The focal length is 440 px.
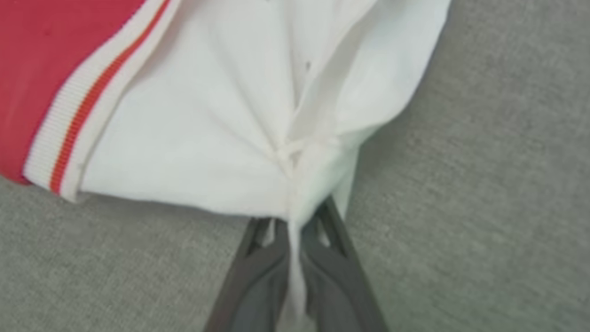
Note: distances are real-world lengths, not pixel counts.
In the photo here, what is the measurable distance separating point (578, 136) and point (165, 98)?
12.9 cm

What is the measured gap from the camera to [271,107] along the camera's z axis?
0.402 feet

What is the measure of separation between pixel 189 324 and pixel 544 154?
0.118 metres

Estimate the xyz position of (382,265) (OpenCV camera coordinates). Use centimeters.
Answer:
(2.5, 2.9, 12.4)

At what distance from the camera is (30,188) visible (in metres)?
0.133

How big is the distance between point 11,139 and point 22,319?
53 mm

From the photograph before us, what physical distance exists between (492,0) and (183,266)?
0.136 meters

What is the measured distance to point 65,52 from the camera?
0.451 feet

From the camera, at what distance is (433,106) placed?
138 mm

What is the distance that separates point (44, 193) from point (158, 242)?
4.0 centimetres

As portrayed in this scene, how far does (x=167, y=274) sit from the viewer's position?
4.92 inches

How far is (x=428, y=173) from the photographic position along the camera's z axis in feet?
0.431

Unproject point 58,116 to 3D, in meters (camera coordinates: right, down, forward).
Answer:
(-0.072, -0.015, 0.129)

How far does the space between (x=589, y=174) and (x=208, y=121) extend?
4.60 inches

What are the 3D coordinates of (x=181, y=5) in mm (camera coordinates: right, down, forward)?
(-36, -51, 135)

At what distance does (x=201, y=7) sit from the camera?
135mm

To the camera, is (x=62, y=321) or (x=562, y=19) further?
(x=562, y=19)

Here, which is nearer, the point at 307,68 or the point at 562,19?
the point at 307,68

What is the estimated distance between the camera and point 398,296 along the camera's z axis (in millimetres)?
122

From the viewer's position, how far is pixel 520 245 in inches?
4.94

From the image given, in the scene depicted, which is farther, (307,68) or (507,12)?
(507,12)
